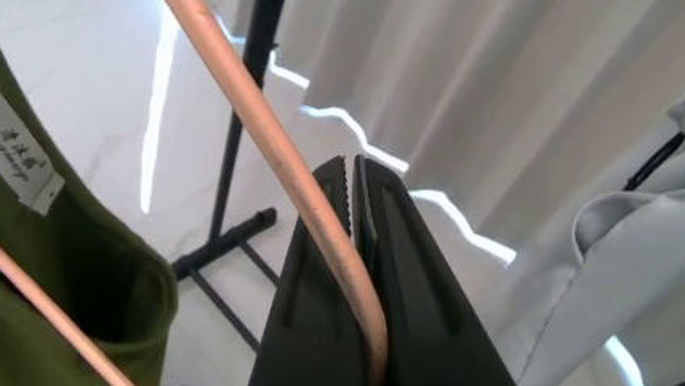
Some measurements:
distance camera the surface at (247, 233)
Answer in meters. Roughly 1.256 m from the viewpoint.
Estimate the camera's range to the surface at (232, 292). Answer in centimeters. 116.5 cm, roughly.
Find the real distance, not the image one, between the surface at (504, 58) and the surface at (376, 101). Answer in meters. Best guess: 0.428 m.
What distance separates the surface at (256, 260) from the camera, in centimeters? 123.6 cm, roughly.
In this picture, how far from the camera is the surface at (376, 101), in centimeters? Roughly 153.7 cm.
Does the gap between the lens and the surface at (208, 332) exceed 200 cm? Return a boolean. false
